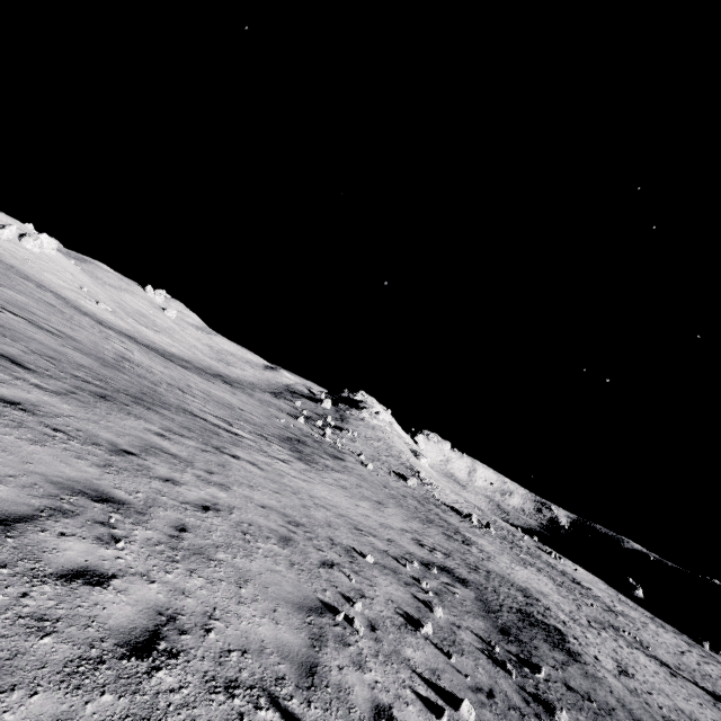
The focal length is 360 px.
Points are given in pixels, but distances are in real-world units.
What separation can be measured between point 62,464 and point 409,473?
6880 cm

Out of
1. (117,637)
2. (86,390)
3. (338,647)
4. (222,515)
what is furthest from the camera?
(86,390)

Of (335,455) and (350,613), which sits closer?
(350,613)

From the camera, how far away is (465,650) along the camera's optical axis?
8.73 metres

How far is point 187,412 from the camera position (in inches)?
639

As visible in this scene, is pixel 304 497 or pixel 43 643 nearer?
pixel 43 643

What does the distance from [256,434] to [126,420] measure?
12.5 meters

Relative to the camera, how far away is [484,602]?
14.5m

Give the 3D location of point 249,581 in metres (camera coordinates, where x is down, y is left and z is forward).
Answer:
(3.66, 1.83, 5.95)

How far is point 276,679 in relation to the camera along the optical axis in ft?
13.9

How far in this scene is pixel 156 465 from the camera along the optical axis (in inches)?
326

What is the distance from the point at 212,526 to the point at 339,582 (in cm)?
324

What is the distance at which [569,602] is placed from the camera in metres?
31.4

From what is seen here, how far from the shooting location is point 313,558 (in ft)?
28.6

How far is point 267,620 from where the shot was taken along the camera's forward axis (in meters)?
5.26

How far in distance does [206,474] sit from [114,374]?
7869mm

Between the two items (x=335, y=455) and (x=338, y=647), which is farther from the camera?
(x=335, y=455)

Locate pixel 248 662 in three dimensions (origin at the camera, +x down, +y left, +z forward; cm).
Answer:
(355, 132, 423)

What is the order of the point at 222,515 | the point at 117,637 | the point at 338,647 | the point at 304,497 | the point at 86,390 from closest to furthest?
the point at 117,637 → the point at 338,647 → the point at 222,515 → the point at 86,390 → the point at 304,497

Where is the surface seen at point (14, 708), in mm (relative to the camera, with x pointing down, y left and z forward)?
(2403, 2395, 2492)

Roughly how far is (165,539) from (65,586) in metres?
2.00

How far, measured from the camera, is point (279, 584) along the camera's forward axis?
650 cm

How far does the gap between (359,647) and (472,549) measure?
2609 cm
